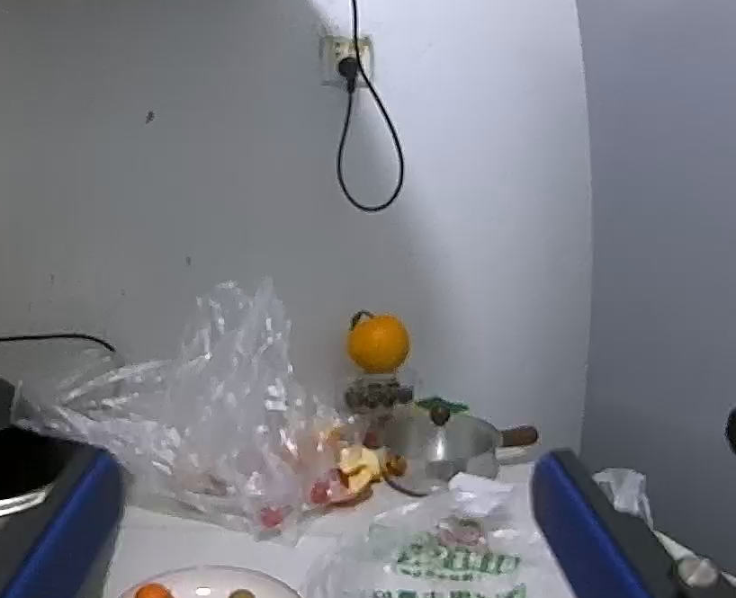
**Question:** Estimate depth: the fridge at (730, 228).
A. 43.2 centimetres
B. 85.3 centimetres
C. 60.7 centimetres
D. 120.0 centimetres
**Answer:** C. 60.7 centimetres

**Question:** How far back is the large orange at (376, 343) relative to the point at (266, 307), as seen by the camera?
A. 6.7 centimetres
B. 4.1 centimetres
C. 18.0 centimetres
D. 11.0 centimetres
**Answer:** C. 18.0 centimetres

**Question:** Depth estimate for the small steel pot at (447, 445), please.
A. 20.5 centimetres
B. 38.1 centimetres
C. 70.8 centimetres
D. 131.5 centimetres
**Answer:** C. 70.8 centimetres

**Question:** Can you tell how far the point at (89, 234) is from the camera?
A. 148.9 centimetres
B. 78.0 centimetres
**Answer:** B. 78.0 centimetres

**Question:** Looking at this photo, is the point at (253, 469) or the point at (653, 386) farther from where the picture was taken?
A. the point at (253, 469)
B. the point at (653, 386)
**Answer:** B. the point at (653, 386)

**Question:** Between the point at (516, 205) and the point at (256, 261), which is at greater depth?
A. the point at (516, 205)
B. the point at (256, 261)
**Answer:** A. the point at (516, 205)

